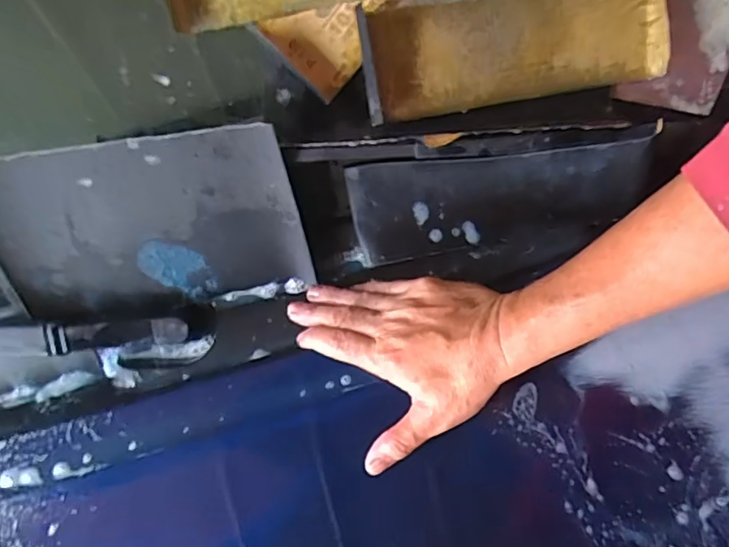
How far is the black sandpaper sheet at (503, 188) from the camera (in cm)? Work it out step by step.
Endpoints: (351, 215), (649, 174)
Physical span ≈ 24.5 cm
Span in the image = sqrt((649 - 351)^2 + (215 - 174)^2) = 301 px
Focal length ≈ 540 px
Distance from the camera = focal length * physical span / span in the image = 540 * 24.5 / 301 = 44.0 cm
